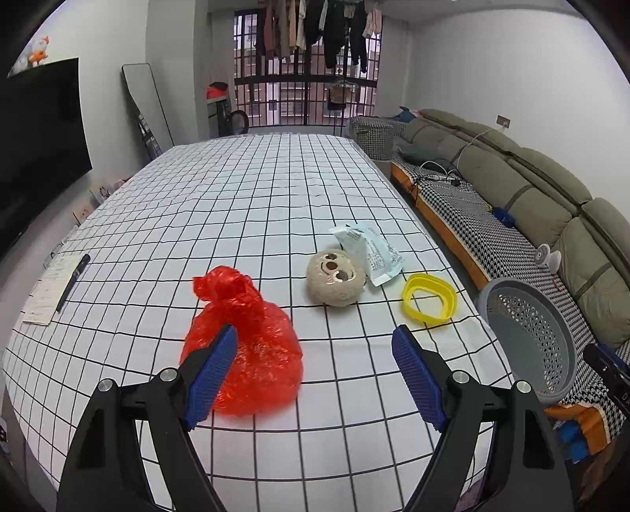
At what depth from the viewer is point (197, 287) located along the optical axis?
16.8cm

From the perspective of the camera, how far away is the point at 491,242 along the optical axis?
895 millimetres

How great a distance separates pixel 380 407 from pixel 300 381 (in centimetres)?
7.9

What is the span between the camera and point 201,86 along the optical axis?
1710mm

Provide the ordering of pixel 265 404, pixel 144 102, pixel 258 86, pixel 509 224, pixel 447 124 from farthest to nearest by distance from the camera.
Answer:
pixel 258 86 > pixel 447 124 > pixel 144 102 > pixel 509 224 > pixel 265 404

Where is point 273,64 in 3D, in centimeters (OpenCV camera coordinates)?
(-63.1, -303.0, 269.4)

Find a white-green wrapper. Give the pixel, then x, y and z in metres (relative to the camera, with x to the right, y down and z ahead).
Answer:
(368, 247), at (0.068, -0.022, 0.306)

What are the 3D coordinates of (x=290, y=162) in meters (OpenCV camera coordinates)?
(-0.071, -0.287, 0.641)

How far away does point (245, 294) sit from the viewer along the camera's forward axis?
0.170 m

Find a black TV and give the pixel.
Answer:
(34, 142)

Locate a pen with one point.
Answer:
(73,281)

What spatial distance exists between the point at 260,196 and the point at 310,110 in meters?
3.662

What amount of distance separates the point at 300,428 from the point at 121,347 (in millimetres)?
224

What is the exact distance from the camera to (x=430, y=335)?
24.7cm

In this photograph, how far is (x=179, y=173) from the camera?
1.993 ft

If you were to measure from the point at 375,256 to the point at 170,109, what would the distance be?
241.3 centimetres

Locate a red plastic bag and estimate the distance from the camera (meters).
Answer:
(247, 342), 0.182 meters

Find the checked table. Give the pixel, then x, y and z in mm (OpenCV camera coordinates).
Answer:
[243, 204], at (-141, -116, 450)

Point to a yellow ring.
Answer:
(428, 299)

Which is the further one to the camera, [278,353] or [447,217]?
[447,217]

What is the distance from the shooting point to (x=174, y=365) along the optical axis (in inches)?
8.05

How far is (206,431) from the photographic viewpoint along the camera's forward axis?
16.0 centimetres

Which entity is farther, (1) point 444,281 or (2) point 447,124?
(2) point 447,124
